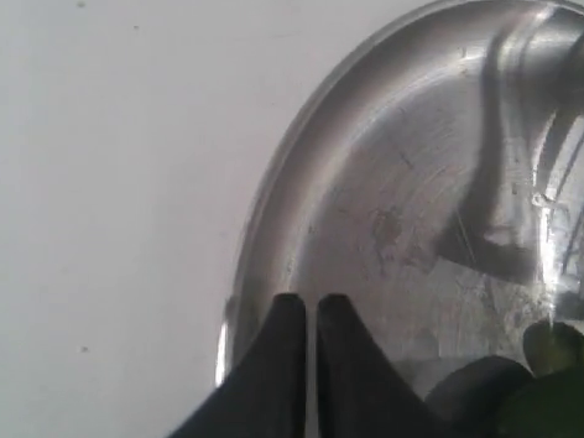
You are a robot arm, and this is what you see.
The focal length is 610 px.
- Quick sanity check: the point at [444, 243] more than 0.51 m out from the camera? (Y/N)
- N
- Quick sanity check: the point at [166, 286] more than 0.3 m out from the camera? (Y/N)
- N
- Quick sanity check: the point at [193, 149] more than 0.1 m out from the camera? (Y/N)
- Y
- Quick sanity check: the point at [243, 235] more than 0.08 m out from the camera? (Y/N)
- Y
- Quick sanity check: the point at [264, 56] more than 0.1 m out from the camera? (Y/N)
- Y
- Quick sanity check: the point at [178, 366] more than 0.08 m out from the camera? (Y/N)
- Y
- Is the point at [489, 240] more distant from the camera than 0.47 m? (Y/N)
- N
